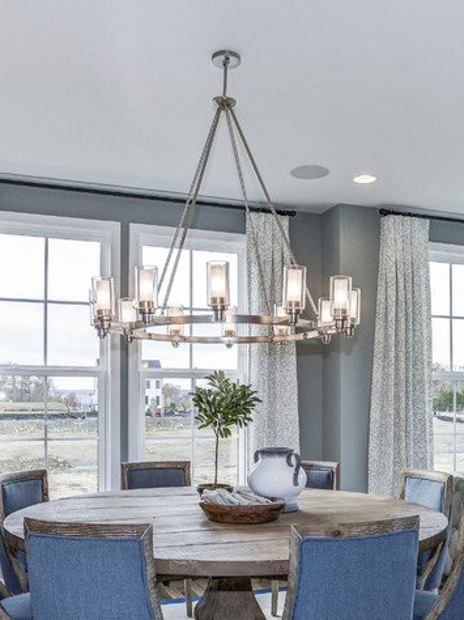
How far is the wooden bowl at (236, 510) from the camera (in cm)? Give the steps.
Edges: (203, 513), (284, 508)
True size ≈ 30.5 cm
Apparent size = √((284 - 203)² + (513 - 508)²) = 81 px
Focal length ≈ 710 px
Distance from the camera = focal length · true size / apparent size = 710 · 30.5 / 81 = 267.3 cm
